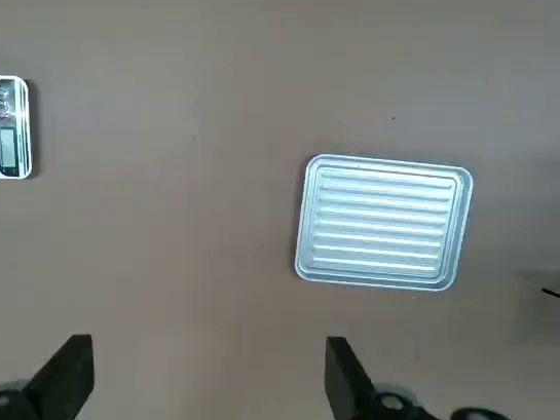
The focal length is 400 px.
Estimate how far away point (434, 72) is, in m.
0.584
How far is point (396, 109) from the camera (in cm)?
59.4
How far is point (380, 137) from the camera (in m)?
0.601
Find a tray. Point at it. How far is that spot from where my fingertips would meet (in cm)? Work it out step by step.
Where the fingertips would meet: at (211, 343), depth ≈ 15.6 cm
Tray: at (382, 223), depth ≈ 62.1 cm
Ahead = object depth - fingertip depth = 62.1 - 15.6 = 46.5 cm
Right of the fingertips ≈ 24.2 cm
Down from the fingertips ≈ -3.6 cm
Distance = √(ahead² + right² + down²) = √(46.5² + 24.2² + (-3.6)²) = 52.5 cm
